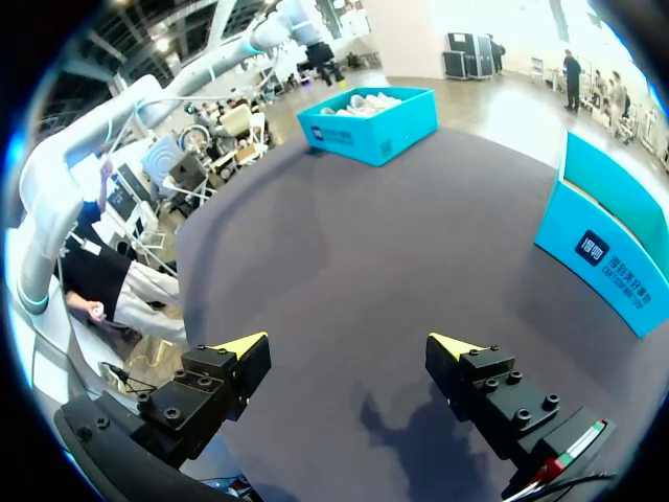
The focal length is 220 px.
Question: The surface at column 289, row 232: more than 0.3m from the lens or not?
Answer: Yes.

Question: Please give distance of the surface at column 289, row 232 from the surface at column 416, row 358. In metres, please. Round it. Answer in a sentence.
Answer: They're about 0.37m apart.

Question: closer to camera: the surface at column 416, row 358 or the surface at column 221, row 306? Answer in a sentence.
Answer: The surface at column 416, row 358 is closer.

